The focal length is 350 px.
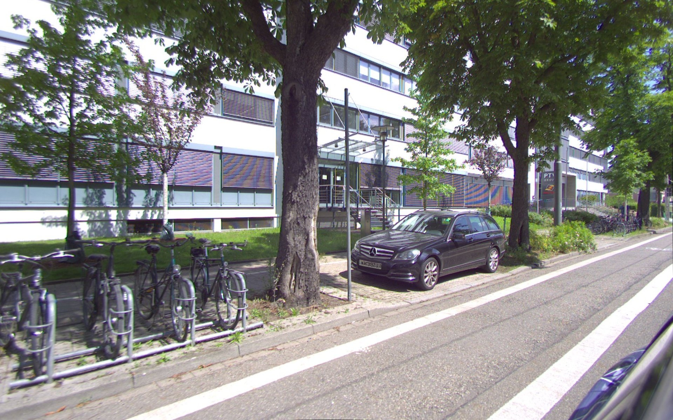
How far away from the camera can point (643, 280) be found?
694 cm

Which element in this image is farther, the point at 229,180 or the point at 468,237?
the point at 229,180

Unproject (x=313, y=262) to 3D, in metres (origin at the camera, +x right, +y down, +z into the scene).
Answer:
(-0.47, 1.40, 8.96)

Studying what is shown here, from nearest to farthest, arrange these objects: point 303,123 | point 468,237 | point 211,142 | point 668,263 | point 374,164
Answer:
1. point 303,123
2. point 468,237
3. point 668,263
4. point 211,142
5. point 374,164

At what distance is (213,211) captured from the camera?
662 inches

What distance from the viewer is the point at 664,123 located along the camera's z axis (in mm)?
21377

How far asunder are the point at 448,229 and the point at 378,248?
5.53ft

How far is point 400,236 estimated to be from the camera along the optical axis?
7.02 metres

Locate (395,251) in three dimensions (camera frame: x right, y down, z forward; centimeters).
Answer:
(120, 83, 659)

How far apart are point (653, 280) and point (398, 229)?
5.08 m

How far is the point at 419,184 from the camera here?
24.6m

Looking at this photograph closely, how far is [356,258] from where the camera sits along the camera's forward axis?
721cm

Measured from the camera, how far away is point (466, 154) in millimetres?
28442

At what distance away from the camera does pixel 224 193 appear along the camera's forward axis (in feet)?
56.6

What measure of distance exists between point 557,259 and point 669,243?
8.27 metres

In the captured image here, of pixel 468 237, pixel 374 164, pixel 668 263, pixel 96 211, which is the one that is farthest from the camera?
pixel 374 164

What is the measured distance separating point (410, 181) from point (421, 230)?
14.1 meters

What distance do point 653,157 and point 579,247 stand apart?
18.9 meters

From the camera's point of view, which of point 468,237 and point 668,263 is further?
point 668,263

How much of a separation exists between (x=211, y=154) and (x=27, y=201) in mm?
7046

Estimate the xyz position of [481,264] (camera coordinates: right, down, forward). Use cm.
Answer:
(348, 132, 812)

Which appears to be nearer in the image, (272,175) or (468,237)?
(468,237)

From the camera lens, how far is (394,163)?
22.6 metres
